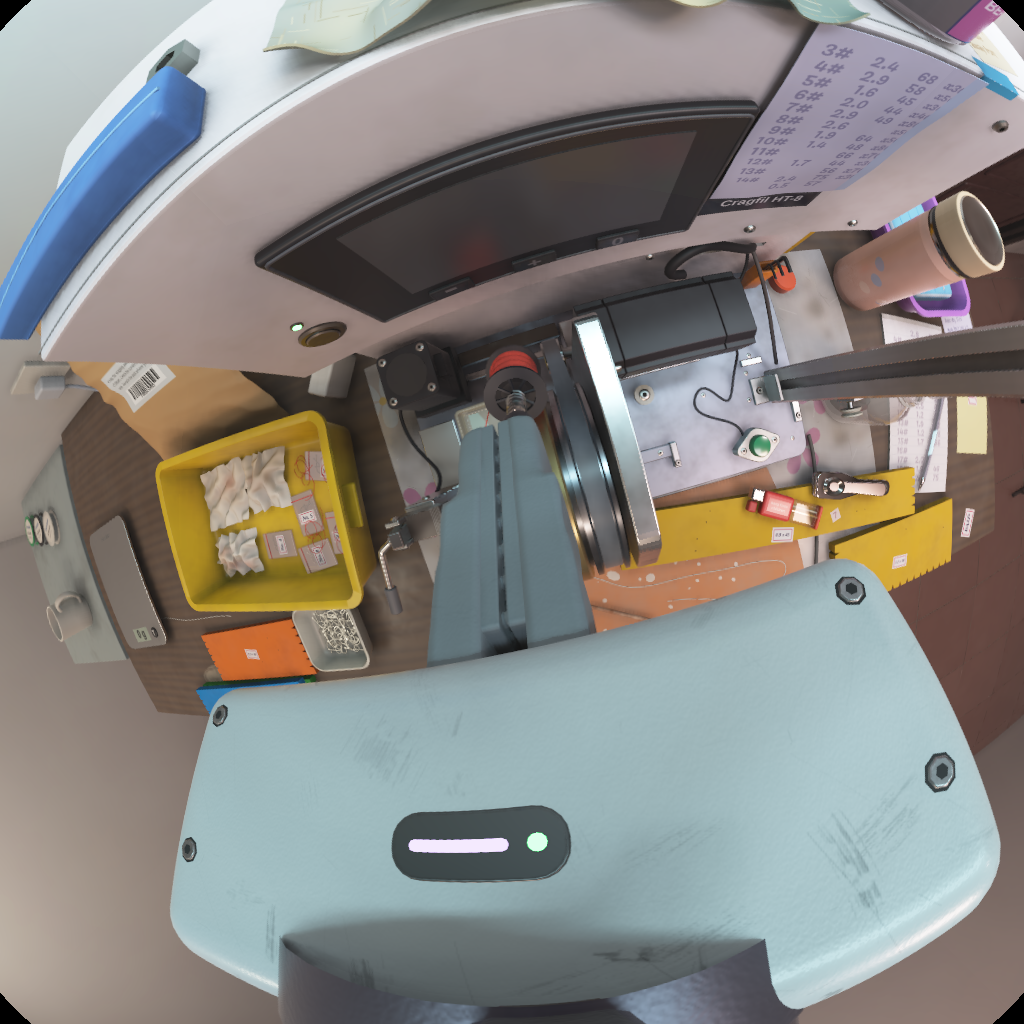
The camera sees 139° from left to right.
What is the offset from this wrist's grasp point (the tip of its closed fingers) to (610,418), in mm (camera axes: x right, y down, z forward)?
(43, -8, 25)

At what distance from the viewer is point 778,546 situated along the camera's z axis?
0.357 metres

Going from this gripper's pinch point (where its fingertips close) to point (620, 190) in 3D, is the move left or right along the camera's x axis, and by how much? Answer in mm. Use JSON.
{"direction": "right", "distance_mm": 36}

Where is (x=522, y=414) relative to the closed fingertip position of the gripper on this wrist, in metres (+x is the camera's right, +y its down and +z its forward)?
(0.007, -0.008, 0.020)

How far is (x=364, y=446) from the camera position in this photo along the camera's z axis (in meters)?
0.395

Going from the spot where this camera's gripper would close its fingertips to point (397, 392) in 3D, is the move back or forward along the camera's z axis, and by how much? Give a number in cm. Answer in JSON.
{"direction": "forward", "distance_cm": 14.7}

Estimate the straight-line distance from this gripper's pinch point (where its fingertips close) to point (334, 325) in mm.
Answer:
90

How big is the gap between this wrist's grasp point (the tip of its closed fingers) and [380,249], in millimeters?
71

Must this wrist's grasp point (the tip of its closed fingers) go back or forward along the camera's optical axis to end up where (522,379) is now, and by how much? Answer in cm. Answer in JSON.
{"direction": "forward", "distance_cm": 4.4}

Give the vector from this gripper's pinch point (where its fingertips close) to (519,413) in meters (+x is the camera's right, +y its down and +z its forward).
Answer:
(0.005, -0.008, 0.021)

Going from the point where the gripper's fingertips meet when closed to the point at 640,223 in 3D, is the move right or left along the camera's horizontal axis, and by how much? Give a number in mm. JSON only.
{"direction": "right", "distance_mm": 51}

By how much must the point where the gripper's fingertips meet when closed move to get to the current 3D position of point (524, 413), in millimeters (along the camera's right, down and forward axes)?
(7, -8, 21)

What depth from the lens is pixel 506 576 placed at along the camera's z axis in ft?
0.252

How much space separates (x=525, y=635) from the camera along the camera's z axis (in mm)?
71

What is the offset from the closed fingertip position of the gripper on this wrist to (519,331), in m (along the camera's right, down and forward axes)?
(0.009, -0.127, 0.203)

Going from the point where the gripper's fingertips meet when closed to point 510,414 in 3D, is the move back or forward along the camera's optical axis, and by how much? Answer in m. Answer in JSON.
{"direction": "forward", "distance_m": 0.022}

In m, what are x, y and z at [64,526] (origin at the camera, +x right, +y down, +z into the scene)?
(-0.958, 0.031, 0.541)
